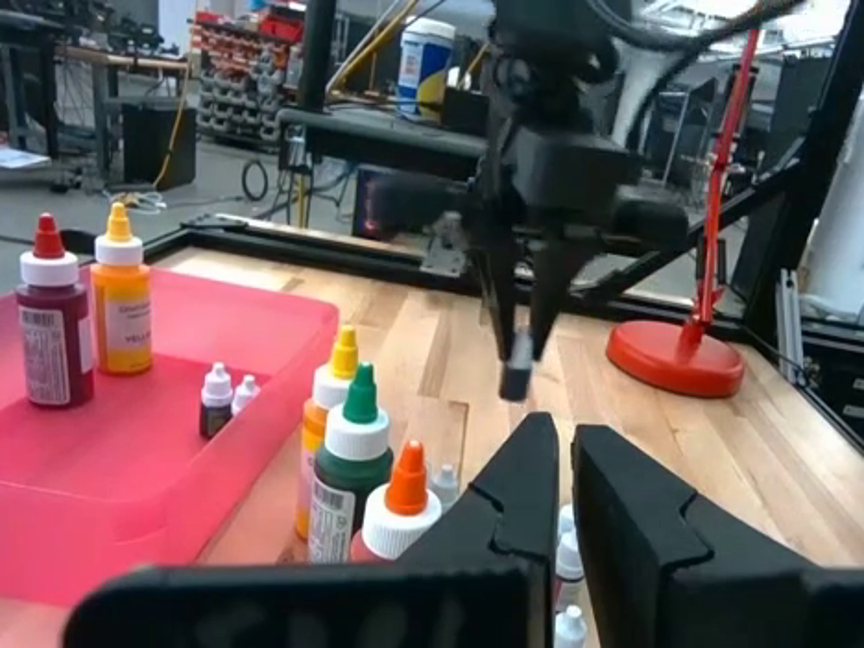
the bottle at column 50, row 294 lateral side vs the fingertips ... Left.
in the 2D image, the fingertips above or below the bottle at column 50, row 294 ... Below.
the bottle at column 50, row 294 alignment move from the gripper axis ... Left by 0.302m and down by 0.045m.
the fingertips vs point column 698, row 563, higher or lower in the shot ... Higher.
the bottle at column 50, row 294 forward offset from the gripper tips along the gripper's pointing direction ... 0.258m.
